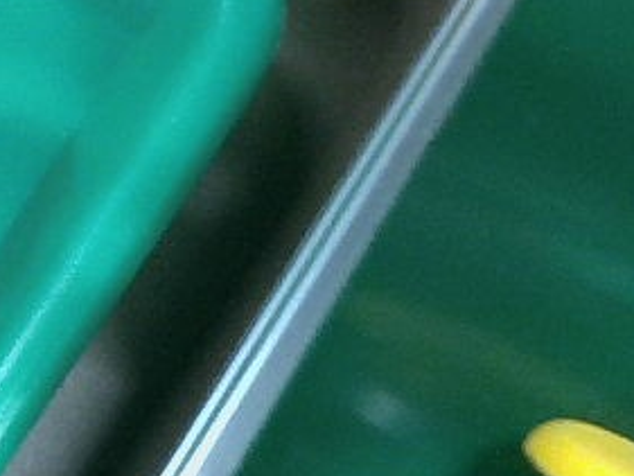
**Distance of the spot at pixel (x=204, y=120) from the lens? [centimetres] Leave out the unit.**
17.1

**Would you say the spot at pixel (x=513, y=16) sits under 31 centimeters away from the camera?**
Yes.

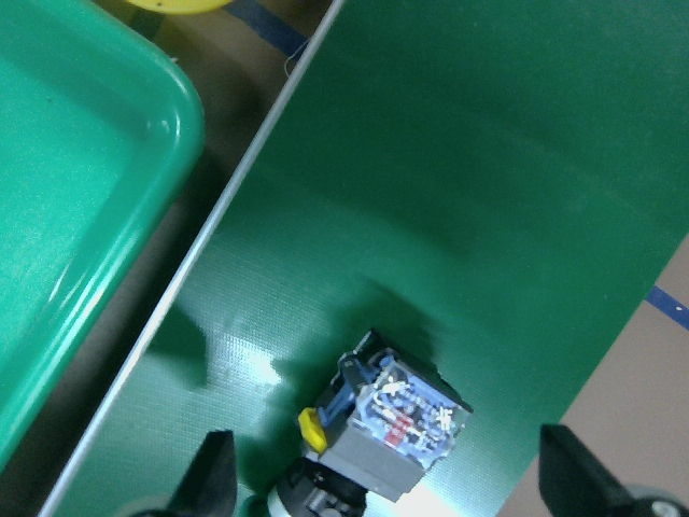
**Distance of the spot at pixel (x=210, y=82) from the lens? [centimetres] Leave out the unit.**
19.9

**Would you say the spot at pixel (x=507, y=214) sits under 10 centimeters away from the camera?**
No.

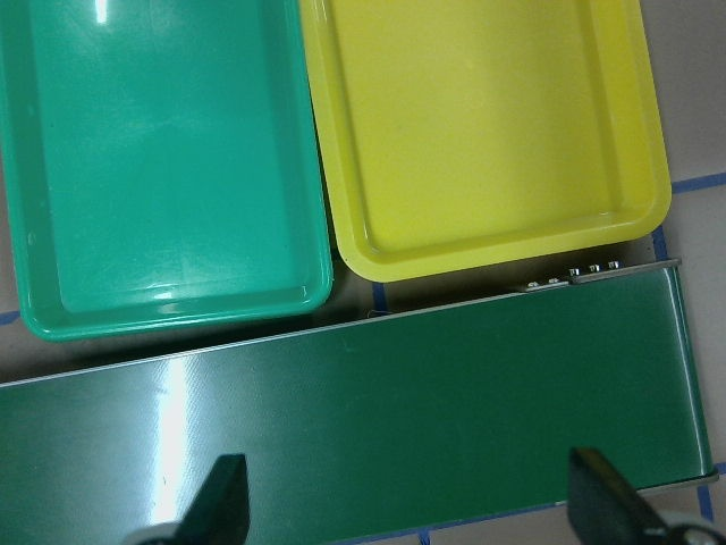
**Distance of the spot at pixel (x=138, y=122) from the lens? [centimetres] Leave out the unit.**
43.8

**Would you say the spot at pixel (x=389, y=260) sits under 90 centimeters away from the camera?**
Yes.

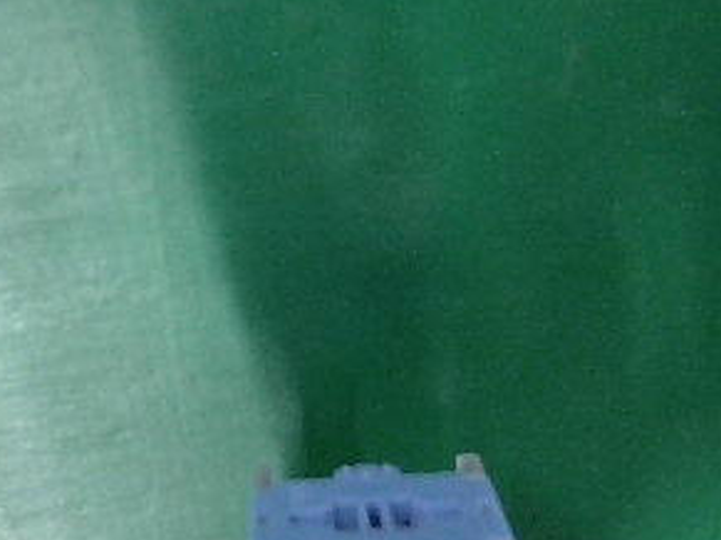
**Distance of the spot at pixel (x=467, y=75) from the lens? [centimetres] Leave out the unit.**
14.3

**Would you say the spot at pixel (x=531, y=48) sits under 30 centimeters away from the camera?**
Yes.

